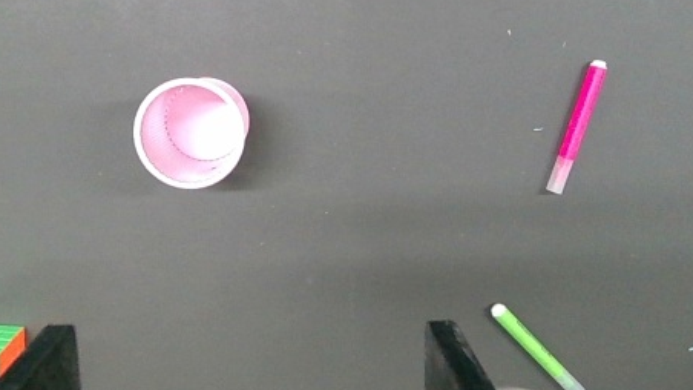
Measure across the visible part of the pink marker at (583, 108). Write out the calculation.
Actual size ≈ 13.2 cm
Edges: (554, 192), (601, 60)
Apparent size = √((601 − 554)² + (192 − 60)²) = 140 px
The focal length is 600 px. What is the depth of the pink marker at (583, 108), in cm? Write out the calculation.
Depth = focal length × actual size / apparent size = 600 × 13.2 / 140 = 56.6 cm
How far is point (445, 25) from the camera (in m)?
0.561
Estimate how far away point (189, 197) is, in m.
0.583
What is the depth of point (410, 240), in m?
0.588
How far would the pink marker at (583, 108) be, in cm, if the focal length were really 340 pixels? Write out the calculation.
Depth = focal length × actual size / apparent size = 340 × 13.2 / 140 = 32.1 cm
